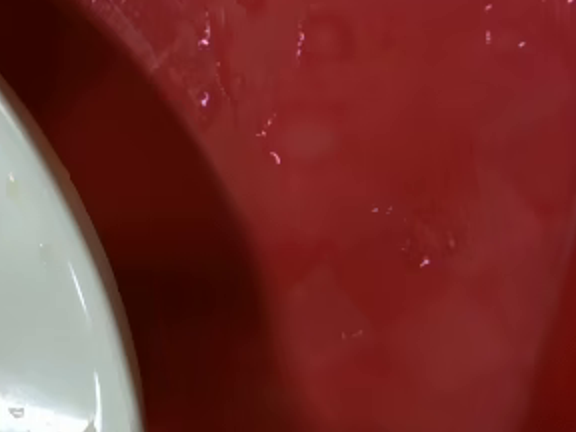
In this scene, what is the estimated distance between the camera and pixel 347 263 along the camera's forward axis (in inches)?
3.77

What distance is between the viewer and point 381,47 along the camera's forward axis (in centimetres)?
8.9

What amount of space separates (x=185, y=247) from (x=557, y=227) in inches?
1.95

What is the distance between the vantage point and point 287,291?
9.8 centimetres

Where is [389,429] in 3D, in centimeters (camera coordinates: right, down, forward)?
(1.4, 3.2, 10.1)

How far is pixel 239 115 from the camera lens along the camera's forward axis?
9.3cm

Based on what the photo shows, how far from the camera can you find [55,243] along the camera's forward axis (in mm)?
94

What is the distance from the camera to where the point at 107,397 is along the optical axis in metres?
0.099

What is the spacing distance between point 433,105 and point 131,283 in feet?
0.166

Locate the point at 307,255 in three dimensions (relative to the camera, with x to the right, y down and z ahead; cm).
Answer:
(0.2, 0.6, 9.6)

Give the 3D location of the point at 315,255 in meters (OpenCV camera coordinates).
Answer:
(0.003, 0.006, 0.096)

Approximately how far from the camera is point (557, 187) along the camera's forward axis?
0.297 feet

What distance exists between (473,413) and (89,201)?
0.064 meters

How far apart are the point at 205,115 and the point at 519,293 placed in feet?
0.159

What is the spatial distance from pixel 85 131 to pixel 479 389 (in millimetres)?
68

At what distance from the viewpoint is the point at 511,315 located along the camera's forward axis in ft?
0.312

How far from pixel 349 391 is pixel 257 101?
45 millimetres

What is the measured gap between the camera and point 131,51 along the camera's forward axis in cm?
9.2
